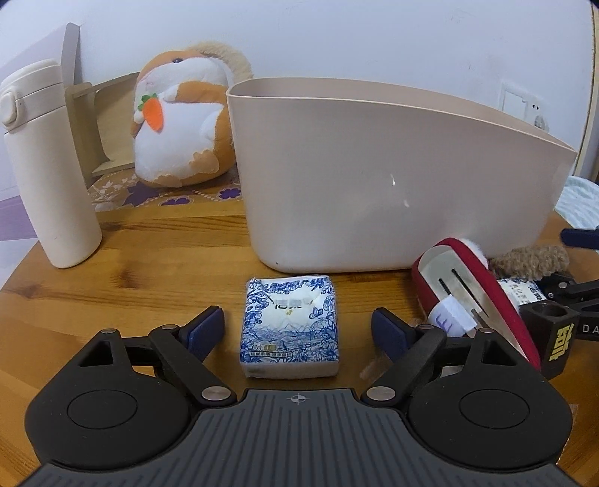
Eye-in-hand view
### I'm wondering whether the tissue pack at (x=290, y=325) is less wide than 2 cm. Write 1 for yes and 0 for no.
0

